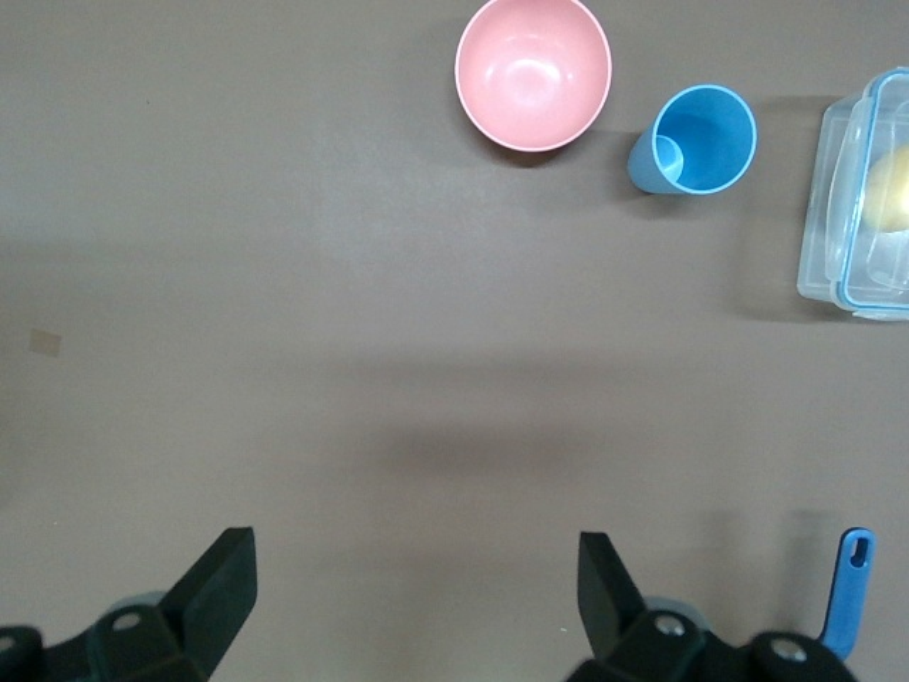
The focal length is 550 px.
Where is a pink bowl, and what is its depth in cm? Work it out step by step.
Pixel: (534, 60)
Edge pixels: (456, 76), (610, 76)
Size in the image = 610 - 456 = 154 px
Real size ≈ 13.2 cm
Depth = focal length * real size / size in the image = 550 * 13.2 / 154 = 47.1 cm
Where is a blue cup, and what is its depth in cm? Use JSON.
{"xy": [699, 145], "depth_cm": 49.6}
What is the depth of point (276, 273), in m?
0.542
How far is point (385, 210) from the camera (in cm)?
53.5
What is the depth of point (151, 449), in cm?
56.6
